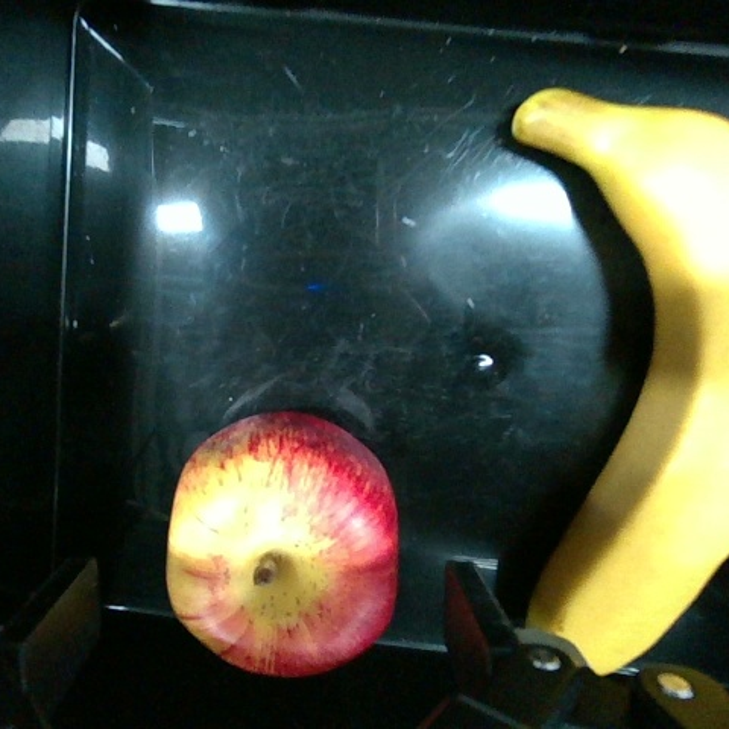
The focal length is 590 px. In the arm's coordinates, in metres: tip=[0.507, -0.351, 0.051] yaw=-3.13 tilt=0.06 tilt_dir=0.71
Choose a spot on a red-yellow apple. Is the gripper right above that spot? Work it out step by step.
Red-yellow apple: at (281, 541)
Where the gripper would land: (271, 593)
Error right in the image ~ 0.004 m
Error up in the image ~ 0.020 m
Image right, in the arm's axes = (cos(yaw), sin(yaw)) = (cos(-3.13), sin(-3.13)) = (-1.000, -0.012)
Image up, in the arm's axes = (-sin(yaw), cos(yaw)) = (0.012, -1.000)
Move = error right * image right + error up * image up = 0.004 * (-1.000, -0.012) + 0.020 * (0.012, -1.000) = (-0.004, -0.020) m
Goal = tip + move = (0.507, -0.351) + (-0.004, -0.020) = (0.503, -0.371) m
Distance to move = sqrt((-0.004)**2 + (-0.020)**2) = 0.02040 m
Lined up (within 0.02 m)? 0.02040 >= 0.02, so no
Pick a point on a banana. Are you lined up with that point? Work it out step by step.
Banana: at (684, 395)
Where the gripper would land: (271, 593)
Error right in the image ~ 0.120 m
Error up in the image ~ 0.052 m
Image right, in the arm's axes = (cos(yaw), sin(yaw)) = (cos(-3.13), sin(-3.13)) = (-1.000, -0.012)
Image up, in the arm's axes = (-sin(yaw), cos(yaw)) = (0.012, -1.000)
Move = error right * image right + error up * image up = 0.120 * (-1.000, -0.012) + 0.052 * (0.012, -1.000) = (-0.119, -0.053) m
Goal = tip + move = (0.507, -0.351) + (-0.119, -0.053) = (0.388, -0.404) m
Distance to move = sqrt((-0.119)**2 + (-0.053)**2) = 0.130 m
Lined up (within 0.02 m)? 0.130 >= 0.02, so no
